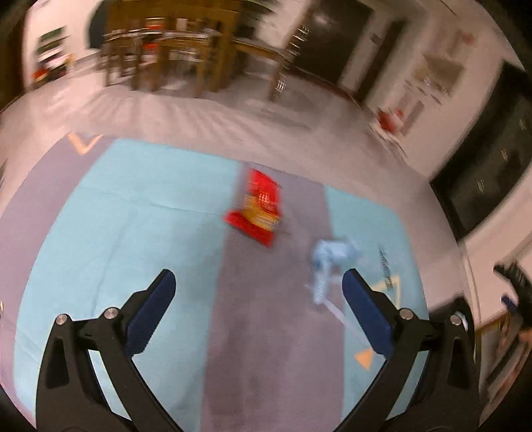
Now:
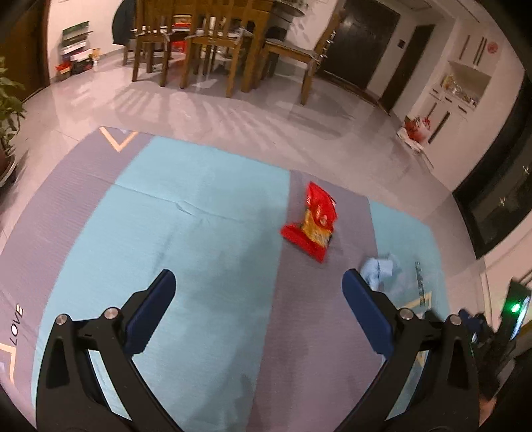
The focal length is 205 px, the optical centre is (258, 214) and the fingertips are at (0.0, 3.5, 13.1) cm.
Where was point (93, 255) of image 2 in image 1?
[60, 250]
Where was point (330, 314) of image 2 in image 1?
[279, 296]
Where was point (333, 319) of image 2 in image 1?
[283, 301]
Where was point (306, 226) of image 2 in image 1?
[248, 211]
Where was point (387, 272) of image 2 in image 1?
[342, 255]
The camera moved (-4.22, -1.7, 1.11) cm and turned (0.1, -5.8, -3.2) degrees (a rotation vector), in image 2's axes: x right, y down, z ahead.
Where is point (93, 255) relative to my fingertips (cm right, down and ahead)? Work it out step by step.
In image 1: (60, 250)
Lens distortion: too large to triangulate
Depth by eye ~ 17.4 cm
Right of the camera ~ -18.8 cm
Down from the camera ~ 4.7 cm
From the fingertips = (right, down, depth) - fingertips = (-18.8, 4.7, 17.4) - (0.0, 3.5, 13.1) = (-18.8, 1.2, 4.3) cm
Between the fingers? no
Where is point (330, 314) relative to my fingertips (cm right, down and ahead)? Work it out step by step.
In image 1: (279, 296)
Lens distortion: too large to triangulate
Depth by eye ~ 20.7 cm
Right of the camera ~ 8.4 cm
Down from the camera ~ 11.7 cm
From the fingertips = (right, down, depth) - fingertips = (8.4, 11.7, 20.7) - (0.0, 3.5, 13.1) = (8.4, 8.2, 7.6) cm
Between the fingers? no
